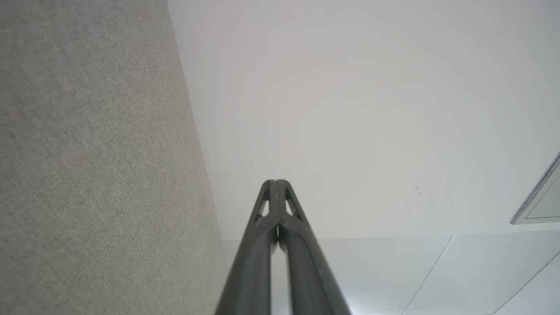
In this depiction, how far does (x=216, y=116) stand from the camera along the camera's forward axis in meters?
0.587

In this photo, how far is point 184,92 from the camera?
0.362 metres

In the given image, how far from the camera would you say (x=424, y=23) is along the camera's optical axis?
0.445 metres

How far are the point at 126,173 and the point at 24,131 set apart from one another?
90mm

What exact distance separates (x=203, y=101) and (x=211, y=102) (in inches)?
0.77

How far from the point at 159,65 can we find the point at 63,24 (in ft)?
0.436

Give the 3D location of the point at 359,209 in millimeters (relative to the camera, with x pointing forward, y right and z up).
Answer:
(722, 252, -164)

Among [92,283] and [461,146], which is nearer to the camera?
[92,283]

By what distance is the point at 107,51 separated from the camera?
0.187m

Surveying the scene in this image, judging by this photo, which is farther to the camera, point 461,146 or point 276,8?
point 461,146

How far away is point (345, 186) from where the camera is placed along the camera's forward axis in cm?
67.8

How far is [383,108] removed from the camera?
0.549 metres

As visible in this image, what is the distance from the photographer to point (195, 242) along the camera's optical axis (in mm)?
374

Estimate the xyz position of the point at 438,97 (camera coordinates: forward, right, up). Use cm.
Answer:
(52.6, 37.4, 14.2)

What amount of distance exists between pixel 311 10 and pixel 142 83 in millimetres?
376

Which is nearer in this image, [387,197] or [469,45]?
[469,45]

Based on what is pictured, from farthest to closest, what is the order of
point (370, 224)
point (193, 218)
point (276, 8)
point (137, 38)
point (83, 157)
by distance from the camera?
1. point (370, 224)
2. point (276, 8)
3. point (193, 218)
4. point (137, 38)
5. point (83, 157)

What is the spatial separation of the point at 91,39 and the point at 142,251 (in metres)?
0.202

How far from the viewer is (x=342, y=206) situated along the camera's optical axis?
0.716 metres

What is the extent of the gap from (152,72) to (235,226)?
662mm

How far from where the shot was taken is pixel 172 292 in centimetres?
29.3

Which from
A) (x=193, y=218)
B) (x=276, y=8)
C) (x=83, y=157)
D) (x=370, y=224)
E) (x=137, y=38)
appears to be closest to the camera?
(x=83, y=157)

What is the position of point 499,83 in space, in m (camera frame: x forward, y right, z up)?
(0.502, 0.510, 0.172)
